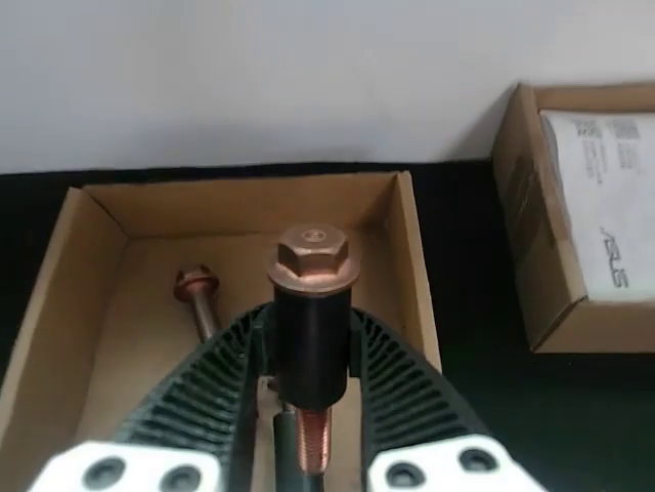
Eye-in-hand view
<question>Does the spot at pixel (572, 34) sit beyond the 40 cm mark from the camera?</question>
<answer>No</answer>
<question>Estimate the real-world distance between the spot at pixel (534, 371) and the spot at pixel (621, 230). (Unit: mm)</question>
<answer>Looks like 67 mm.</answer>
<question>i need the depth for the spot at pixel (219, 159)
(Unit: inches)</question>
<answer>Its depth is about 10.9 in.</answer>
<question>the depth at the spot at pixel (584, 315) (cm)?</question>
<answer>Depth: 17.3 cm.</answer>
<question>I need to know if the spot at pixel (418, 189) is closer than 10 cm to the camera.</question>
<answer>No</answer>
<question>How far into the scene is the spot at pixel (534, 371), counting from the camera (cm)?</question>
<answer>I'd say 19.7 cm.</answer>
